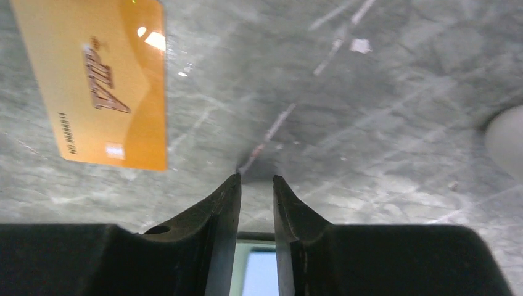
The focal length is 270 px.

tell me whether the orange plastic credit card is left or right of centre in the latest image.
left
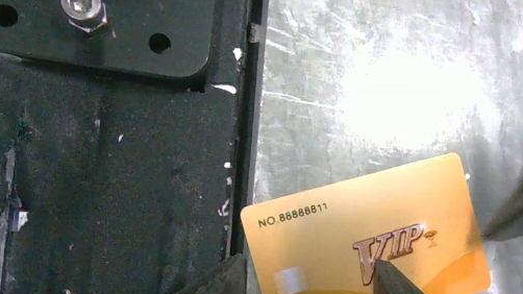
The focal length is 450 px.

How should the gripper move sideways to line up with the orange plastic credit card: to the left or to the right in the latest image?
right
